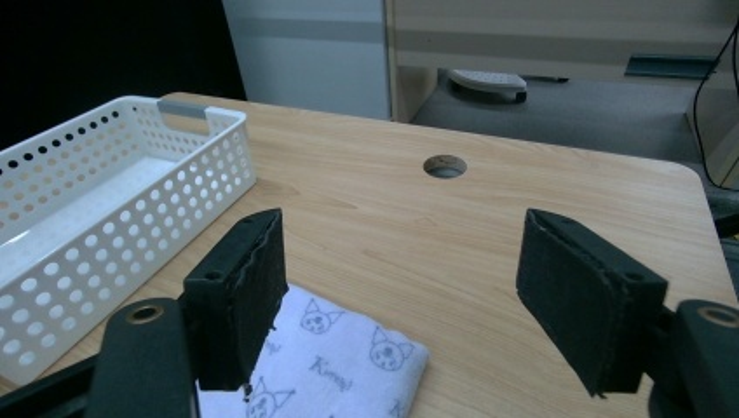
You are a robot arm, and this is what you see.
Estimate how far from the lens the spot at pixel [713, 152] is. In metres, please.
Around 1.272 m
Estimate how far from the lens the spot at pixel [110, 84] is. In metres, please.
Around 1.109 m
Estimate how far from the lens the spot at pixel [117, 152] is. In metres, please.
Around 0.477 m
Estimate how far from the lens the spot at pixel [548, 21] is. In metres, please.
Around 1.187 m
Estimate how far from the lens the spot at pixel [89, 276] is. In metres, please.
Around 0.285 m
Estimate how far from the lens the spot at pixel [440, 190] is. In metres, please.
Around 0.402 m
